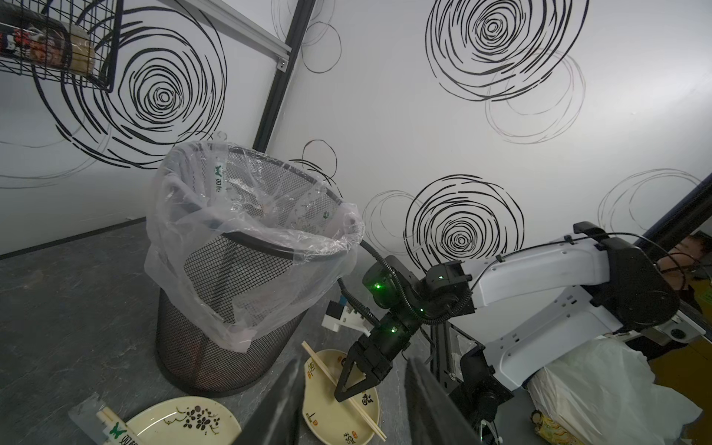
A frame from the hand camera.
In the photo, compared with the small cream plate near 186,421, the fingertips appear higher.
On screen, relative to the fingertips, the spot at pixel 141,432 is lower.
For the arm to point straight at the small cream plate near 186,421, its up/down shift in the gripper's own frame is 25.8 cm down.
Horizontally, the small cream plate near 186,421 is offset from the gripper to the left.
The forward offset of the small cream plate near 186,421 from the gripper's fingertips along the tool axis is 11.2 cm.
